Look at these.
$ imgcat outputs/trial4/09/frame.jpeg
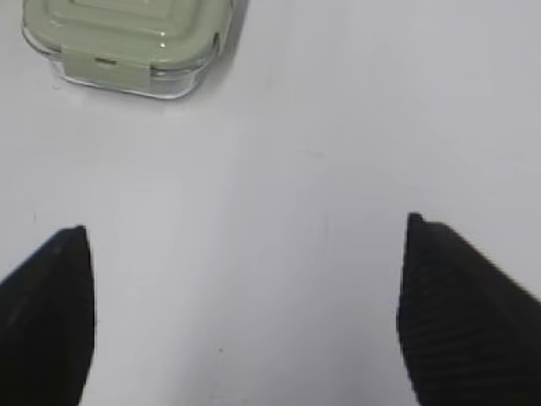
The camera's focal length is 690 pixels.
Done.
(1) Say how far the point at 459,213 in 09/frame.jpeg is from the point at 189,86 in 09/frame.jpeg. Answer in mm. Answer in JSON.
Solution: {"result_mm": 167}
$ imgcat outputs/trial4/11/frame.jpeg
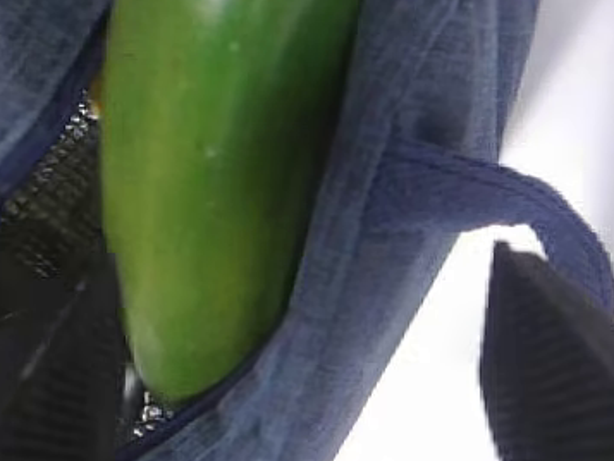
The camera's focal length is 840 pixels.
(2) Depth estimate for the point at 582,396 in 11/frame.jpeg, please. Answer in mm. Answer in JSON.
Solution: {"result_mm": 88}
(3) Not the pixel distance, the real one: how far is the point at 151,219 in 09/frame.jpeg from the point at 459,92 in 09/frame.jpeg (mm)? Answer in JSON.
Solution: {"result_mm": 207}
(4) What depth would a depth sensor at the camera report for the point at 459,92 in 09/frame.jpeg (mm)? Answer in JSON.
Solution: {"result_mm": 430}
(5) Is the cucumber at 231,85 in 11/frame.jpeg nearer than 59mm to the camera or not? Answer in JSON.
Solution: {"result": false}
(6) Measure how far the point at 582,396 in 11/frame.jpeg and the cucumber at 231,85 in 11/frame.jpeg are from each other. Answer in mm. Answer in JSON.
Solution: {"result_mm": 77}
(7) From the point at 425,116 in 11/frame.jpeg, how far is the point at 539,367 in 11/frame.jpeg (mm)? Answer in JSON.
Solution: {"result_mm": 64}
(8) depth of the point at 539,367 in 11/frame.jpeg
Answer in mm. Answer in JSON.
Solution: {"result_mm": 99}
